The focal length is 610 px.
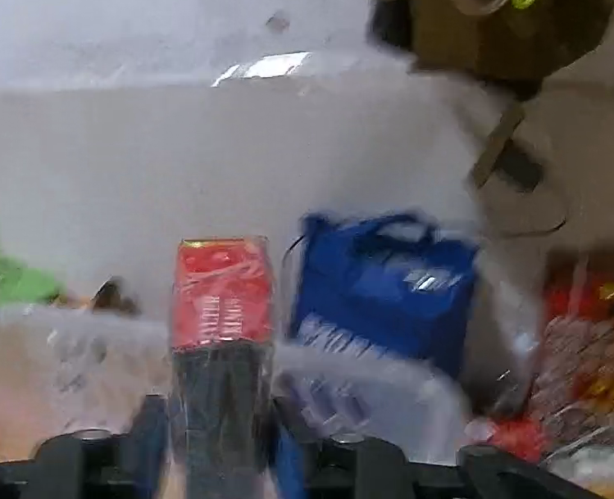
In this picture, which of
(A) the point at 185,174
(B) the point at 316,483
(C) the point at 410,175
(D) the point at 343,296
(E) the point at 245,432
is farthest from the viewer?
(A) the point at 185,174

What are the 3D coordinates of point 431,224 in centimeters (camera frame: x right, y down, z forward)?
(18.1, -3.6, 87.4)

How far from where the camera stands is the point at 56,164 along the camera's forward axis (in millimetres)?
993

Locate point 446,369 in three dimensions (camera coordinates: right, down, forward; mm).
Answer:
(192, 161, 806)

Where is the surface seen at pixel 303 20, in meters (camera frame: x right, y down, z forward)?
(0.002, -0.328, 0.837)

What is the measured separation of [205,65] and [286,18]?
0.476 feet

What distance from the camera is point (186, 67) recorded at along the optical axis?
89.6cm

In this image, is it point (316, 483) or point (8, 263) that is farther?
point (8, 263)

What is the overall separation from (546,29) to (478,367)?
0.544 metres

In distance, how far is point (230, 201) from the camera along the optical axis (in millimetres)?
945

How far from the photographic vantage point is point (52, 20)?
0.914 m

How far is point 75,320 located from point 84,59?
0.729m

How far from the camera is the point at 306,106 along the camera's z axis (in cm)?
87.4

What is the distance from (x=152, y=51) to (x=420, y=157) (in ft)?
1.438

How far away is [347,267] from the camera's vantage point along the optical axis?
31.71 inches

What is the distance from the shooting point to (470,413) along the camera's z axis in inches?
35.84

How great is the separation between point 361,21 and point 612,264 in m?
0.506

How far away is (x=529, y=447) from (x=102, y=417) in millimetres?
710

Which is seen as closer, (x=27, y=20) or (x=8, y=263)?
(x=27, y=20)

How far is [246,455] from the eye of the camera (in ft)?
0.383

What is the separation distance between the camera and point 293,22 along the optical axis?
0.841 meters

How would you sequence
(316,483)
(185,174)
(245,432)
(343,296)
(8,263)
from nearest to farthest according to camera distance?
(316,483) → (245,432) → (343,296) → (185,174) → (8,263)

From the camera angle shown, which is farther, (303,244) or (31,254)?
(31,254)
